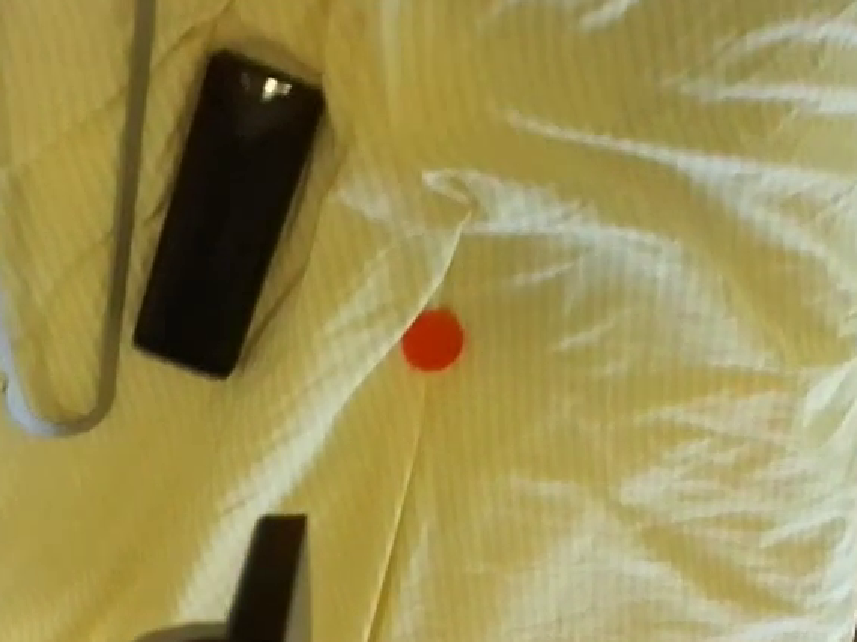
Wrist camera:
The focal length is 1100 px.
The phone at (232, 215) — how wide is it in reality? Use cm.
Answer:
6 cm.
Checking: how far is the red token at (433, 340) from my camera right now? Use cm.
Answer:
57 cm.
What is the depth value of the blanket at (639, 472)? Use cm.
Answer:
61 cm.
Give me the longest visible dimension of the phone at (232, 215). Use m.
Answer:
0.16 m.
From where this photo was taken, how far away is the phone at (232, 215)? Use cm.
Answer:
52 cm.
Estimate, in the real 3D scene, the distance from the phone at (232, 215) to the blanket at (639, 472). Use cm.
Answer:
26 cm.
